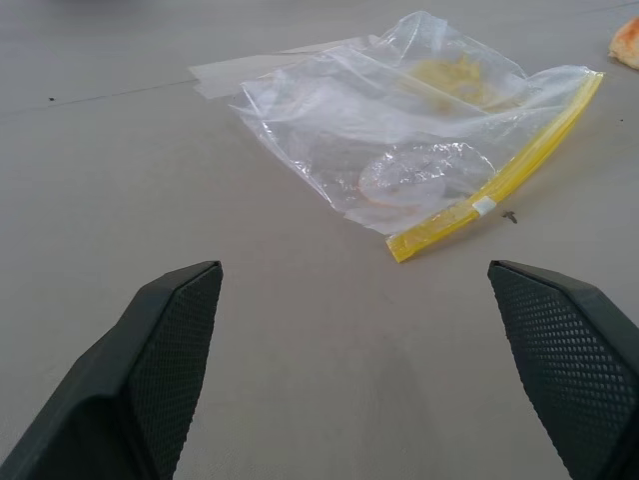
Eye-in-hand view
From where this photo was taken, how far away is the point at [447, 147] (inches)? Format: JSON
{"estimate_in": 8.4}
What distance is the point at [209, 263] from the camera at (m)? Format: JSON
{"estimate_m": 0.097}
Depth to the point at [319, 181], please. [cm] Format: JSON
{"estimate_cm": 20.2}
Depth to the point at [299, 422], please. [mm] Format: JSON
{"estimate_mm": 115}
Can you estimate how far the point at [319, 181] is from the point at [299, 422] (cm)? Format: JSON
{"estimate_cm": 12.1}
